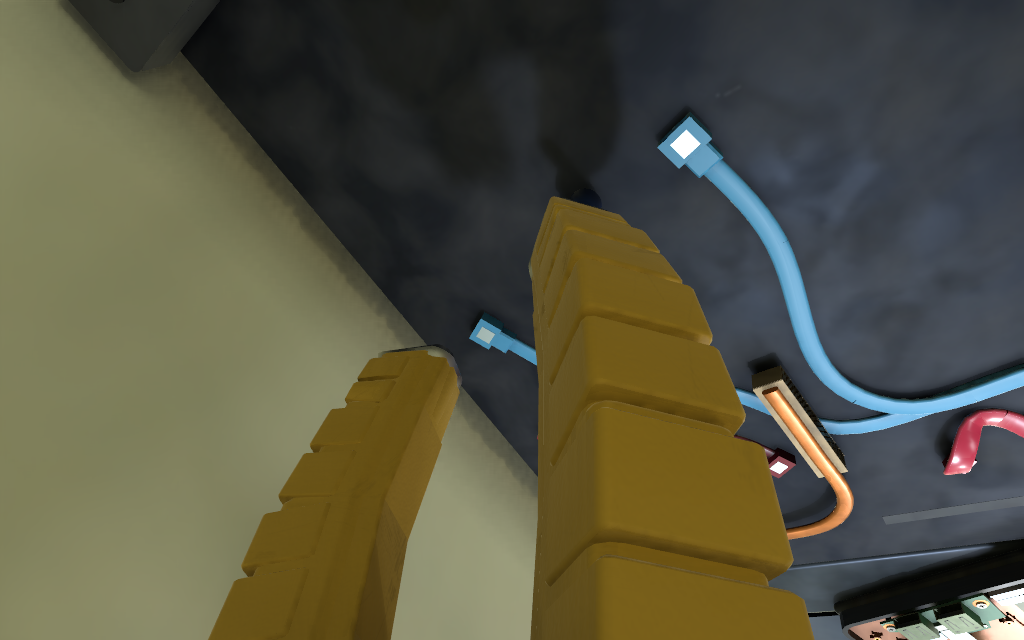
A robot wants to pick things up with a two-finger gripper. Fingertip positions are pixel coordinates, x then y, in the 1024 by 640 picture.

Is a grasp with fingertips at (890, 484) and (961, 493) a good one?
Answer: No

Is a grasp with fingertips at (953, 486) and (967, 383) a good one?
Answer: No

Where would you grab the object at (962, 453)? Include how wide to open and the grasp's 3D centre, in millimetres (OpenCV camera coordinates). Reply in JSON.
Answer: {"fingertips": [[917, 428], [1004, 444]], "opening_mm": 32, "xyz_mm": [186, 49, 231]}

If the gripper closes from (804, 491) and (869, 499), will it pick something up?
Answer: Yes

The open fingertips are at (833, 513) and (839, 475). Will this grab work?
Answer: No

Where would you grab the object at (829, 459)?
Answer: [[774, 455], [872, 449]]

